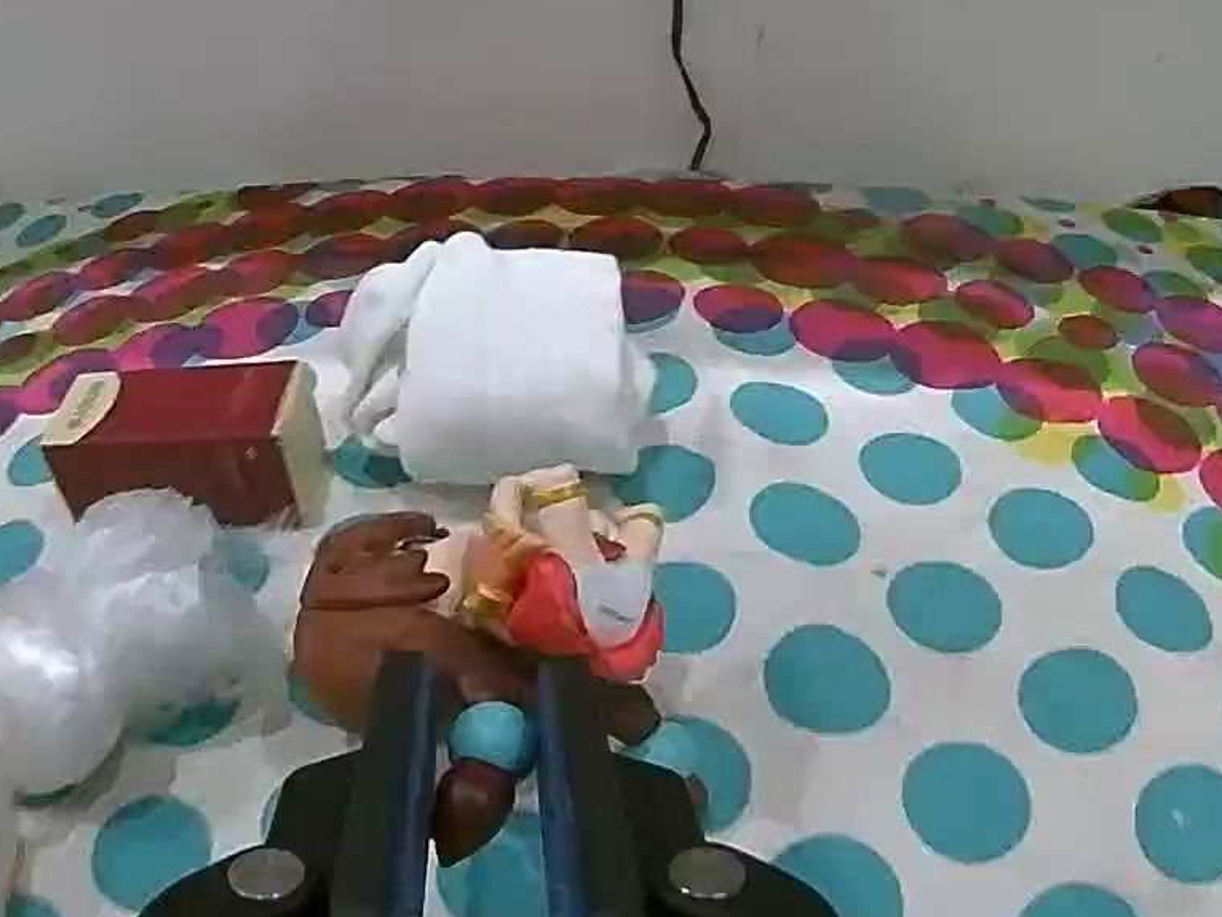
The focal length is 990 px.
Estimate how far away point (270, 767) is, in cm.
17.3
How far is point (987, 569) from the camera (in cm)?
18.6
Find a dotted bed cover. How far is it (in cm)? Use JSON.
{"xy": [1087, 604], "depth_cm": 17.3}
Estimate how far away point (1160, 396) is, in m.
0.22
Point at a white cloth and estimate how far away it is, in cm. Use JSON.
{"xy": [483, 360], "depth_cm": 20.4}
